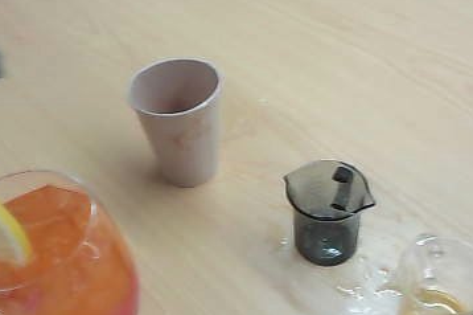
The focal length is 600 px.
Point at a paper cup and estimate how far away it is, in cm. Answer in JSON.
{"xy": [175, 95], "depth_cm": 51.4}
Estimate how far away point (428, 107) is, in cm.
56.9
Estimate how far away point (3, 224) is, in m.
0.238
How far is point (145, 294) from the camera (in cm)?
45.7
